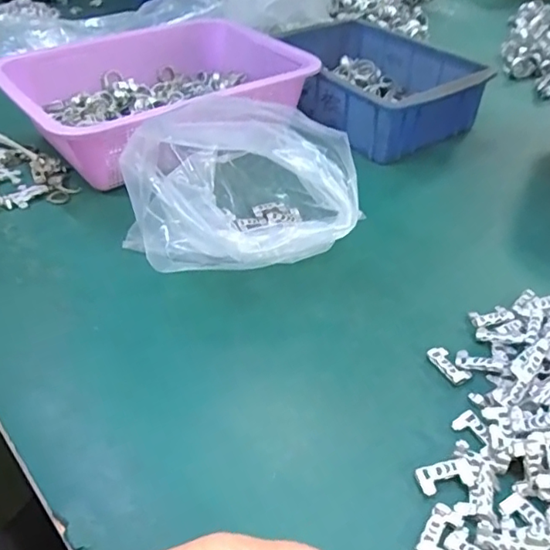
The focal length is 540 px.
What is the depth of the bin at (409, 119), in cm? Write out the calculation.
Opposite edges: (280, 37), (479, 108)
Physical size: about 26.1 cm
Size in the image = sqrt((479 - 280)^2 + (108 - 37)^2) = 211 px
Depth = focal length * physical size / size in the image = 540 * 26.1 / 211 = 66.8 cm
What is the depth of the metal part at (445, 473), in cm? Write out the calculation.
Opposite edges: (417, 482), (478, 469)
Physical size: about 3.5 cm
Size in the image = sqrt((478 - 417)^2 + (482 - 469)^2) = 62 px
Depth = focal length * physical size / size in the image = 540 * 3.5 / 62 = 30.5 cm
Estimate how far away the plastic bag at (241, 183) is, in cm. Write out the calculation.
Opposite edges: (124, 183), (358, 183)
Physical size: about 18.6 cm
Size in the image = 358 - 124 = 234 px
Depth = focal length * physical size / size in the image = 540 * 18.6 / 234 = 42.9 cm
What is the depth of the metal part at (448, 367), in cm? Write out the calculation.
Opposite edges: (430, 349), (465, 382)
Physical size: about 3.3 cm
Size in the image = sqrt((465 - 430)^2 + (382 - 349)^2) = 48 px
Depth = focal length * physical size / size in the image = 540 * 3.3 / 48 = 37.1 cm
